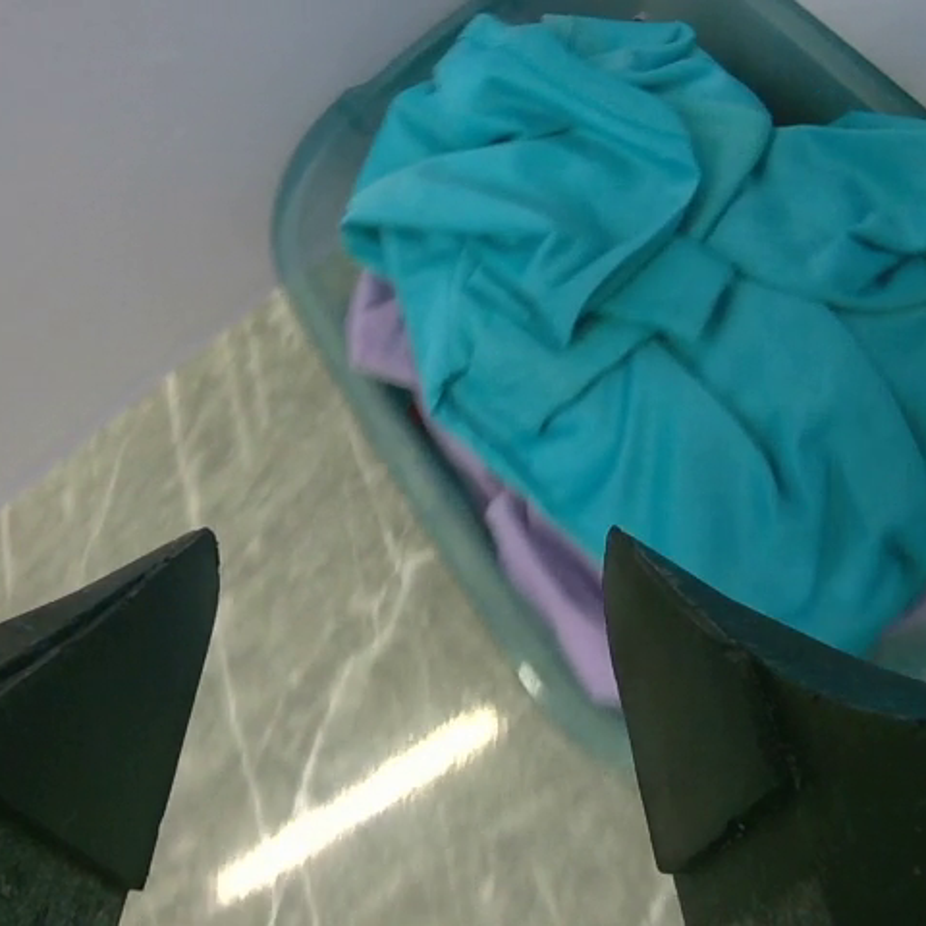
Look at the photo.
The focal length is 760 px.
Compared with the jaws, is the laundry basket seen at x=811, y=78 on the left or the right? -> Right
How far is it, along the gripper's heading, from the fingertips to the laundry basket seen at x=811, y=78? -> 24.2 cm
